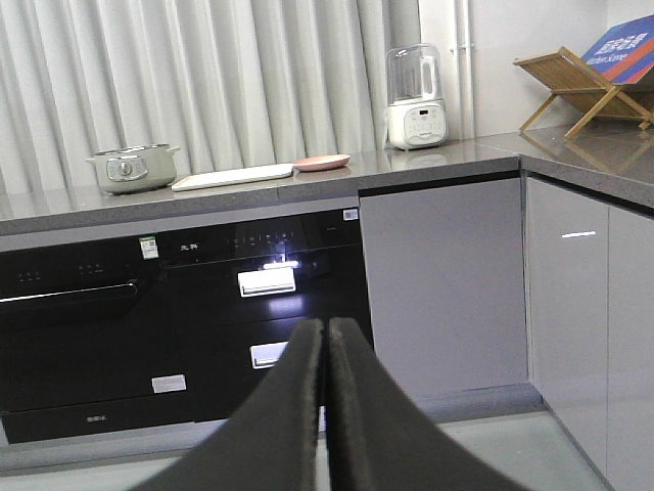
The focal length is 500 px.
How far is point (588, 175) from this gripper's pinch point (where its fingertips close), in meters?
1.119

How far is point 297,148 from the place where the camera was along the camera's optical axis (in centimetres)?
203.0

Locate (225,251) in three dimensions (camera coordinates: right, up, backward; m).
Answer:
(-0.299, -0.062, -1.487)

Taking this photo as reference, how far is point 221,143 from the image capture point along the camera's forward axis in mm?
2043

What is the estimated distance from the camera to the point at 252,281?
151.4 cm

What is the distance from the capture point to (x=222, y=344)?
156.3cm

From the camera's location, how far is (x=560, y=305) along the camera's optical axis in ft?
4.265

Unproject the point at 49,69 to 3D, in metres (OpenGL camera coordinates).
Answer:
(-1.053, 0.611, -1.936)

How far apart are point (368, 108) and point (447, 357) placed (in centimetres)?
99.4

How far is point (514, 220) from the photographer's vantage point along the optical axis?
1.474 meters

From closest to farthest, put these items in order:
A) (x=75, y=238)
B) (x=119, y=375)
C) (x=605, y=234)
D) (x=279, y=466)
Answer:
(x=279, y=466) < (x=605, y=234) < (x=75, y=238) < (x=119, y=375)

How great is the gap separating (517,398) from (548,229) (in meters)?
0.632

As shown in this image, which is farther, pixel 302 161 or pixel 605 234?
pixel 302 161

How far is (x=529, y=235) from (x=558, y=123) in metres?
0.794

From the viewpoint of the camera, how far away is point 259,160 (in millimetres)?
2043

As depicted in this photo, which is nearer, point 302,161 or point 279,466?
point 279,466

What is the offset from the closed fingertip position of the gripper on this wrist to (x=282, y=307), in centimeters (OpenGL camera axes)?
(-13.6, -20.5, -141.8)

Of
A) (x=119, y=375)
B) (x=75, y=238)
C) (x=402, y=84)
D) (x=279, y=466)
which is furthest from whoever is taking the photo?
(x=402, y=84)

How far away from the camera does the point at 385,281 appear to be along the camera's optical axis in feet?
4.985

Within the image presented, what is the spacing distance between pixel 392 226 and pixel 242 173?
578 mm

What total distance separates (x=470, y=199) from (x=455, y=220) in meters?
0.072

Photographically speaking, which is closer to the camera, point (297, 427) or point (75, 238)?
point (297, 427)

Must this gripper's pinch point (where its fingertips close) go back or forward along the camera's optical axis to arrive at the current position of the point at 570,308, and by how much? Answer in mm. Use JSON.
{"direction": "forward", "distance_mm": 1128}

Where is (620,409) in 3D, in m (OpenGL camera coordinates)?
(0.612, -0.376, -1.068)

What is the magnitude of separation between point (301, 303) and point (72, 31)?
1.366 metres

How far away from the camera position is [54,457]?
1.652m

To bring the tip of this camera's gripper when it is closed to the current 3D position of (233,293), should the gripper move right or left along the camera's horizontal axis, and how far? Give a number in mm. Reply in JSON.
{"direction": "left", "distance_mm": 282}
